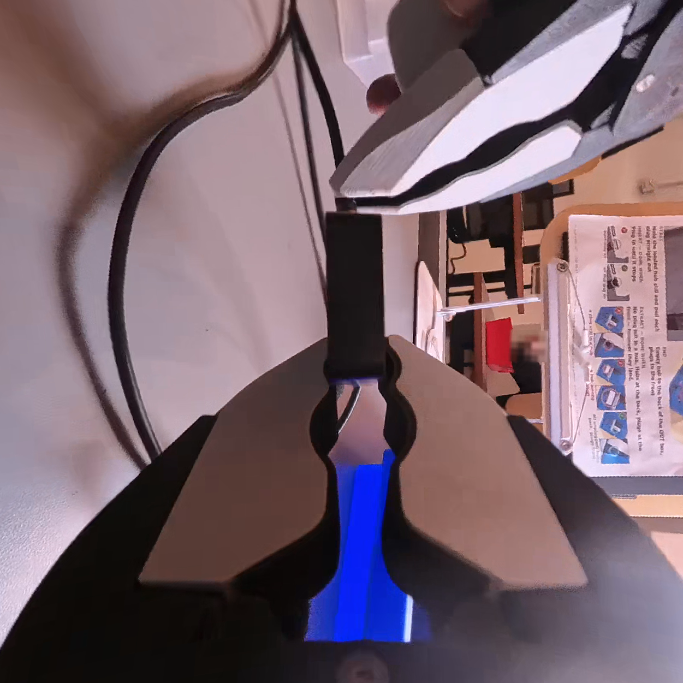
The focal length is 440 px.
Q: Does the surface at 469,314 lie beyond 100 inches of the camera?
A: no
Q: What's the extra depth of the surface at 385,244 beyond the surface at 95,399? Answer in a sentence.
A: The depth gap between the surface at 95,399 and the farther surface at 385,244 is 11.0 inches.
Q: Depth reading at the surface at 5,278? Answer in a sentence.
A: The camera is separated from the surface at 5,278 by 4.5 inches.
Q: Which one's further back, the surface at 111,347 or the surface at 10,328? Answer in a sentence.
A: Of the two, the surface at 111,347 and the surface at 10,328, the farther is the surface at 111,347.
